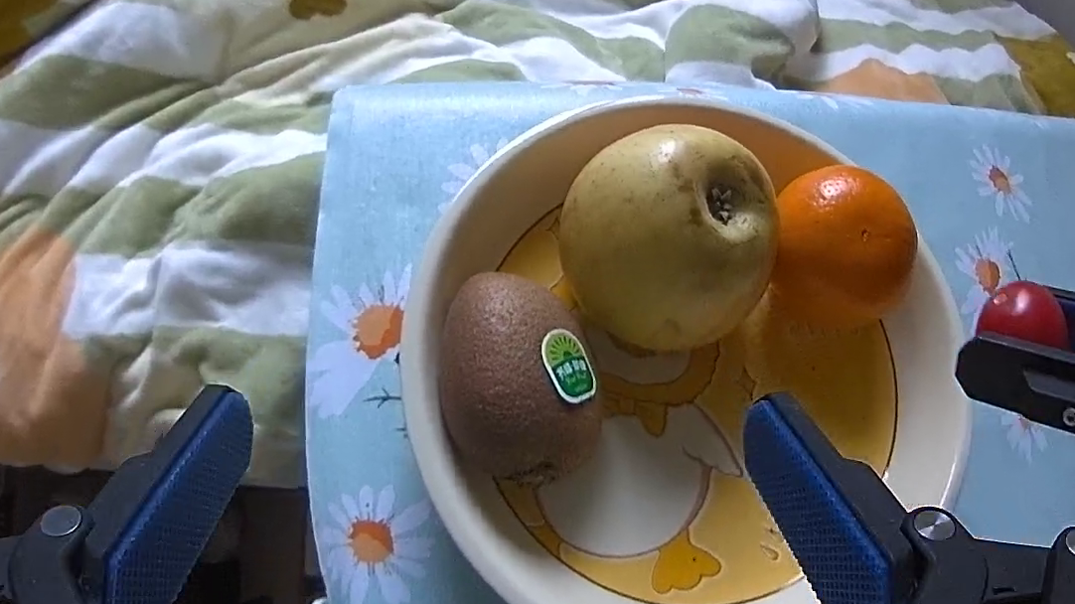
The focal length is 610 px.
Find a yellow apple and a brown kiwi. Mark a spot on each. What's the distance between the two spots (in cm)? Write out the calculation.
Yellow apple: pixel (670, 235), depth ≈ 16.0 cm
Brown kiwi: pixel (516, 379), depth ≈ 15.3 cm
Gap across the image ≈ 5.5 cm
Depth gap = 16.0 - 15.3 = 0.7 cm
Distance = sqrt(gap across the image^2 + depth gap^2) = sqrt(5.5^2 + 0.7^2) = 5.5 cm
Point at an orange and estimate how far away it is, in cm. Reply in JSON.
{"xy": [844, 240], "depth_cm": 17.5}
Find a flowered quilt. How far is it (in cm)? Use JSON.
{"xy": [208, 62], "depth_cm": 51.2}
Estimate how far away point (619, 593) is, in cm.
15.6
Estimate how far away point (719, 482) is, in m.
0.178
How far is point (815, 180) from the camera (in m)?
0.190
